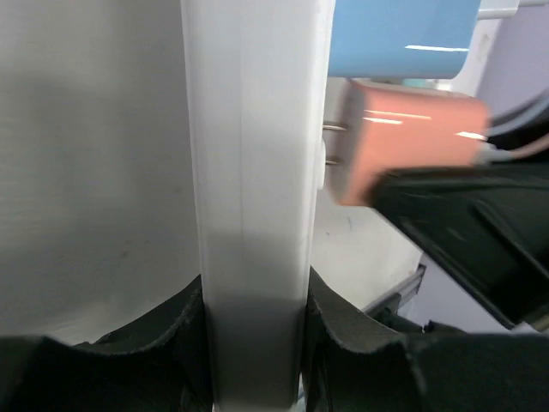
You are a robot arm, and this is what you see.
How much distance separates the camera from the point at x=361, y=89?
A) 6.5 cm
B) 17.4 cm
C) 10.7 cm
Answer: C
How much distance separates the camera from the point at x=124, y=84?
A) 55.5 cm
B) 12.2 cm
C) 33.5 cm
D) 20.2 cm
Answer: B
How much distance separates the camera from the point at x=208, y=98?
A) 3.2 cm
B) 10.5 cm
C) 7.1 cm
D) 4.8 cm
Answer: C
How much distance separates the camera from the point at x=417, y=123?
A) 5.3 cm
B) 10.7 cm
Answer: B
How much distance separates the camera from the point at x=405, y=91?
A) 5.1 cm
B) 10.7 cm
C) 2.5 cm
Answer: B
How much distance separates the camera from the point at x=396, y=202?
A) 11.5 cm
B) 31.7 cm
C) 19.1 cm
Answer: A
What's the z-distance of the point at x=97, y=275 from the camera?
A) 3.9 cm
B) 13.7 cm
C) 7.3 cm
Answer: B
I need the actual distance from the point at x=361, y=89 to the point at x=124, y=84, not the on-screen one.
A) 8.5 cm
B) 4.3 cm
Answer: A
